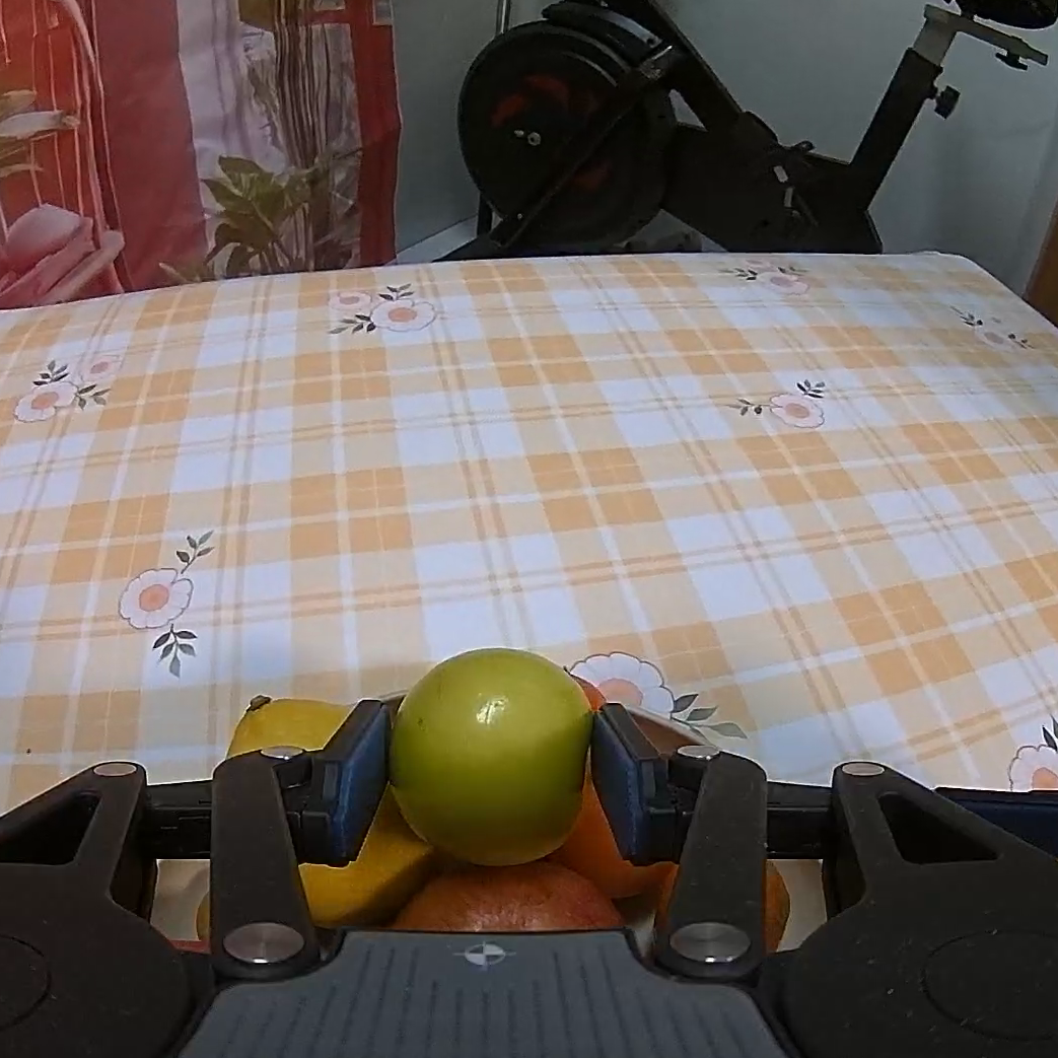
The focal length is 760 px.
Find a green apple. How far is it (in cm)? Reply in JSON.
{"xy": [493, 729], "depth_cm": 13.4}
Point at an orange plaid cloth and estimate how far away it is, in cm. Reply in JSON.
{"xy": [820, 509], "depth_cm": 31.9}
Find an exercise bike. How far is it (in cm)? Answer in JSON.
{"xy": [578, 148], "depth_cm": 126.0}
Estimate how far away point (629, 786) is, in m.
0.111
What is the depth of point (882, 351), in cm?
42.4
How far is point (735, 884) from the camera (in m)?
0.069
